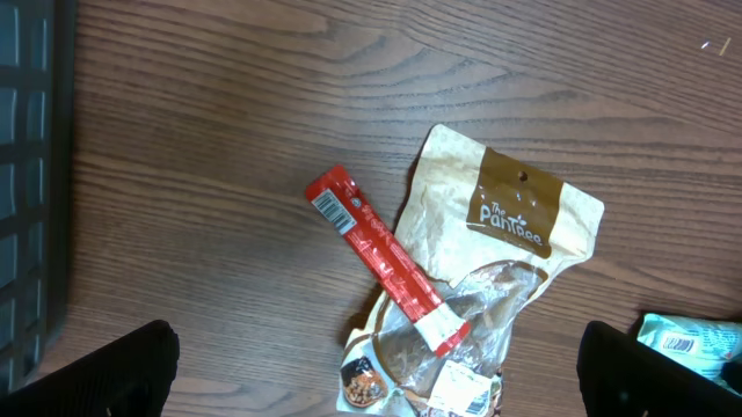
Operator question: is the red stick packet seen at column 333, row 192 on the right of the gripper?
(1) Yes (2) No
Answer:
2
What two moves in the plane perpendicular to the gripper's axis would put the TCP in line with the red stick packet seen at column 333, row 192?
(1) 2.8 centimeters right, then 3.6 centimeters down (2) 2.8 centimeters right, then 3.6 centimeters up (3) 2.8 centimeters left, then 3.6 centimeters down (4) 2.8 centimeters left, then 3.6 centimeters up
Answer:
3
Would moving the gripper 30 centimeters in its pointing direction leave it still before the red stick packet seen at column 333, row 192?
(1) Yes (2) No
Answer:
2
